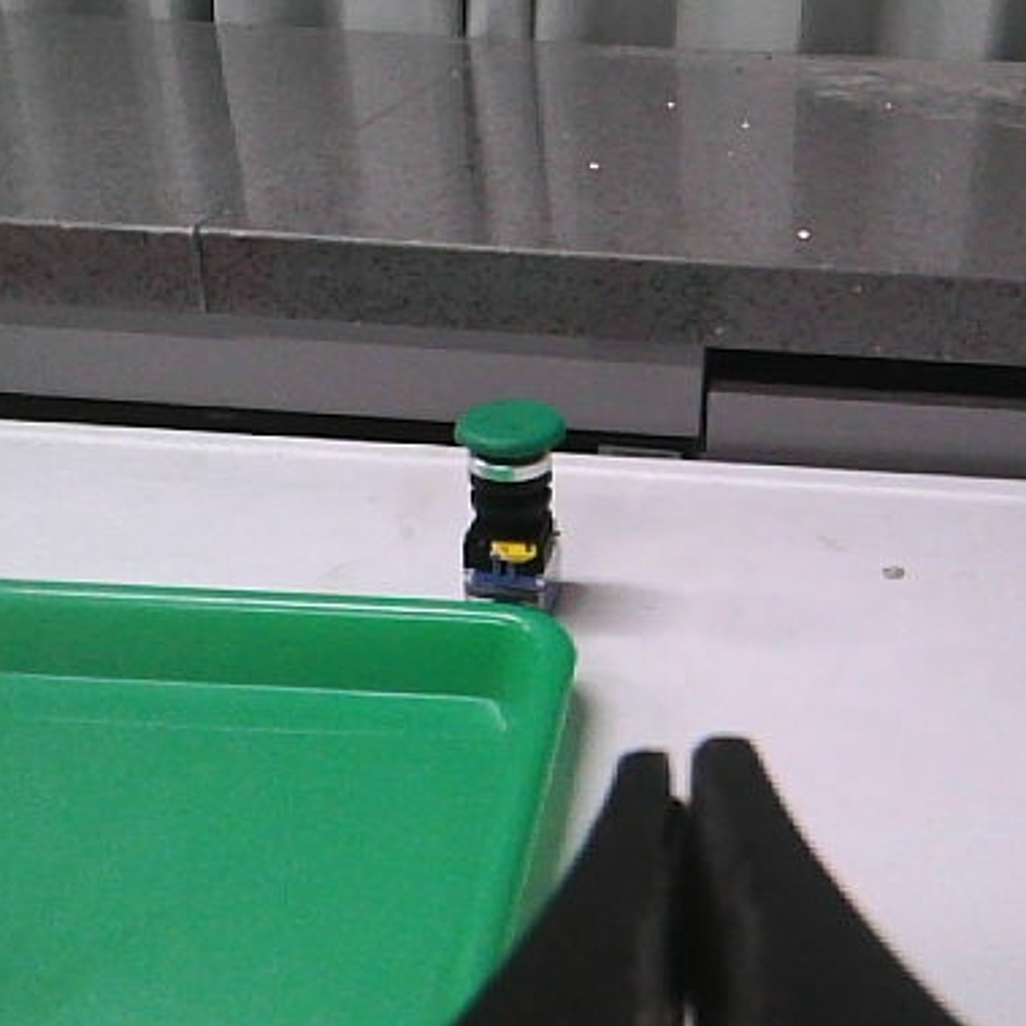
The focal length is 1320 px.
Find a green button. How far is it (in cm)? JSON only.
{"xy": [502, 431], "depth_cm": 45.8}
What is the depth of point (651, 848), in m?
0.09
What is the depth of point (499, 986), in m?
0.08
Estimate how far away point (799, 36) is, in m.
1.09
